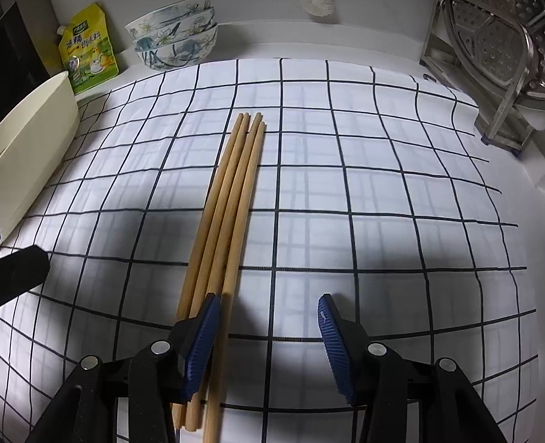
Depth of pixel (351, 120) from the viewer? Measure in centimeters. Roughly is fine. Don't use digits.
Twenty centimetres
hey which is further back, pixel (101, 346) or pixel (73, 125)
Pixel (73, 125)
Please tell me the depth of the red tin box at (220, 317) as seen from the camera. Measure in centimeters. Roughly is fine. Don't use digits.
Not in the image
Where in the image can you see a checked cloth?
(387, 211)
